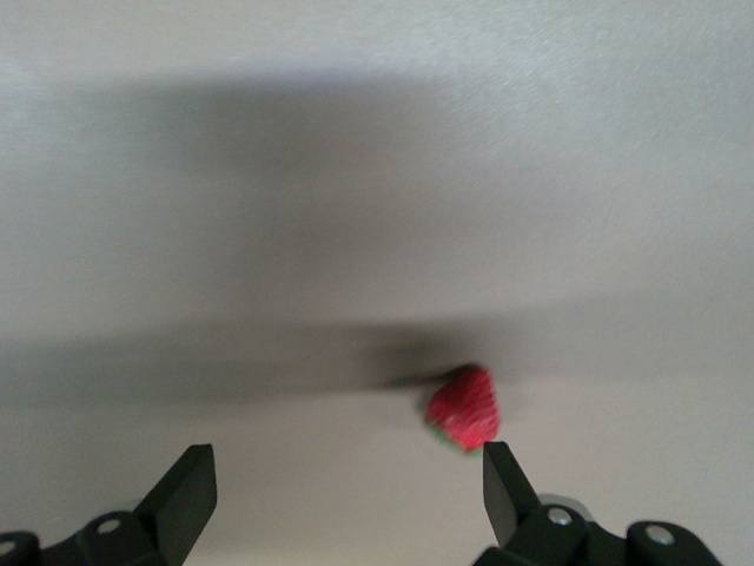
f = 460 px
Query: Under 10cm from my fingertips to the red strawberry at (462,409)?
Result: Yes
